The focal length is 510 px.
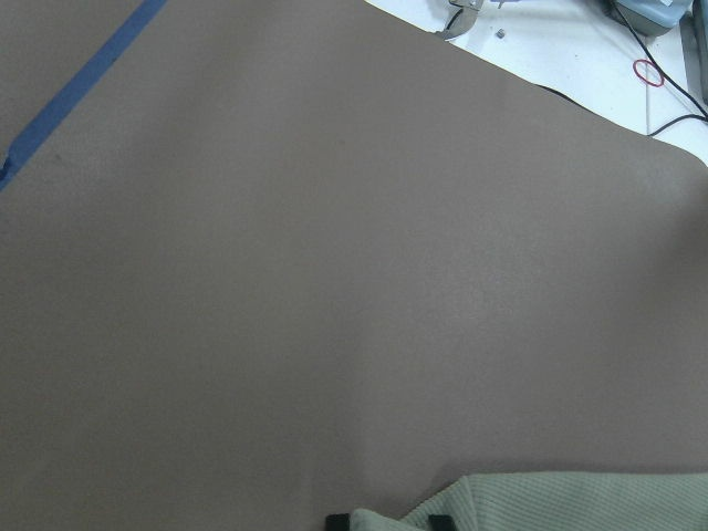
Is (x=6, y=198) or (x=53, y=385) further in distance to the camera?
(x=6, y=198)

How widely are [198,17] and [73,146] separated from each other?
0.107 meters

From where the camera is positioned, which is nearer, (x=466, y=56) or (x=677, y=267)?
(x=677, y=267)

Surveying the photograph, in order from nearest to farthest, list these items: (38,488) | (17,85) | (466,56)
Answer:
(38,488) < (17,85) < (466,56)

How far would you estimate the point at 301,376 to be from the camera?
0.675ft

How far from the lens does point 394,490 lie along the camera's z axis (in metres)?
0.196

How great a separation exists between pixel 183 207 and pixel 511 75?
23.3 cm

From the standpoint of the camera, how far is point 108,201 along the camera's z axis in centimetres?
21.5

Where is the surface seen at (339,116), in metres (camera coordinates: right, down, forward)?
(-0.008, -0.081, 0.275)

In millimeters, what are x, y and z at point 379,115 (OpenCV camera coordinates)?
(14, -84, 284)

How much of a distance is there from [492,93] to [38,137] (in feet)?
0.820

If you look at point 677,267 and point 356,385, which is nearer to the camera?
point 356,385

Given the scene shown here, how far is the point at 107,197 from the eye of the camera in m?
0.215

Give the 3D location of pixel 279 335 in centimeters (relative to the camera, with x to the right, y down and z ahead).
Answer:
(-3.1, 2.8, 21.1)

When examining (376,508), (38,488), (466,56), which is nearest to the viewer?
(38,488)

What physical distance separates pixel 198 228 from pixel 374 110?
12.3cm

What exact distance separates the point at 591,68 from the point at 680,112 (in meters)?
0.117

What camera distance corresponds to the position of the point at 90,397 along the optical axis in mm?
180

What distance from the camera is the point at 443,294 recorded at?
243mm

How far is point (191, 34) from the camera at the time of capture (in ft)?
0.886

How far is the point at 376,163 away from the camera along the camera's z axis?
268 millimetres

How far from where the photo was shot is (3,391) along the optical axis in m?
0.173

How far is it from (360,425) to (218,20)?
22.5 centimetres
